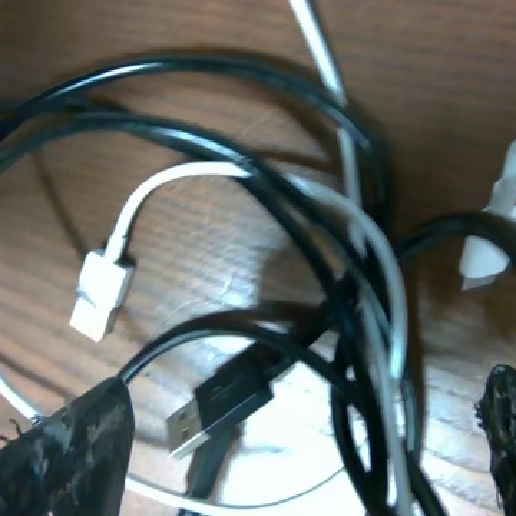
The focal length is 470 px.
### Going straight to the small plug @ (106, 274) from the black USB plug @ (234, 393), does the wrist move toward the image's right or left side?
left

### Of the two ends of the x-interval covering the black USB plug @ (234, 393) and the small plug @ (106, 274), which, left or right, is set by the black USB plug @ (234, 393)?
right

